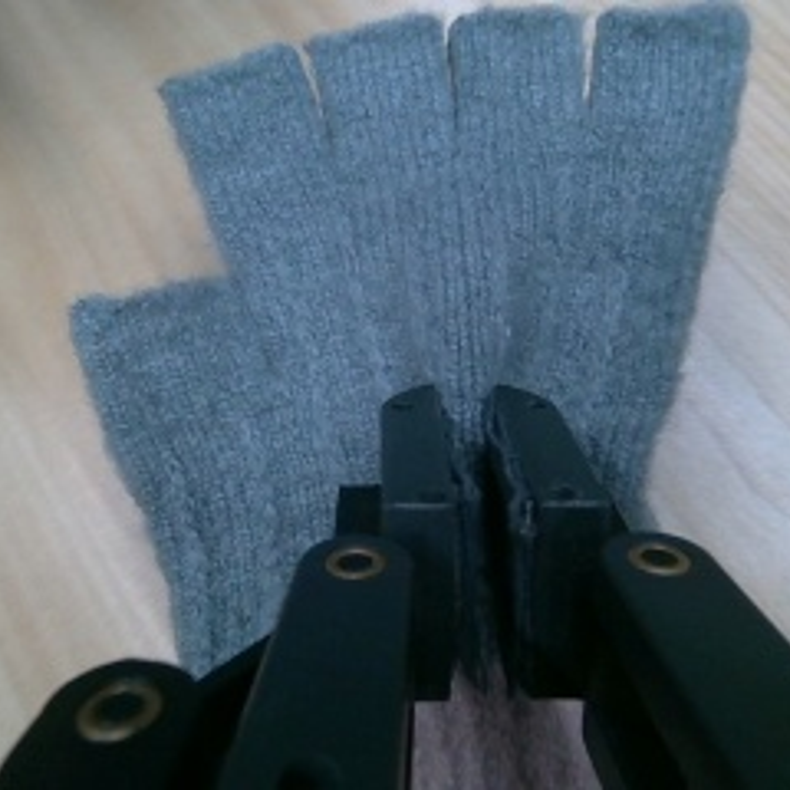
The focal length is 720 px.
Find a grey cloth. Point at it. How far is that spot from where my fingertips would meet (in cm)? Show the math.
Where the fingertips would meet: at (457, 436), depth ≈ 11.2 cm
Grey cloth: at (462, 209), depth ≈ 10.4 cm
Forward = object depth - fingertip depth = 10.4 - 11.2 = -0.8 cm
Right of the fingertips ≈ 0.0 cm
Down from the fingertips ≈ -3.3 cm
Distance = √(forward² + right² + down²) = √((-0.8)² + 0.0² + (-3.3)²) = 3.4 cm
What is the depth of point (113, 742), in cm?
5.2
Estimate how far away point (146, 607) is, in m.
0.144
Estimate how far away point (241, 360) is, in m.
0.103
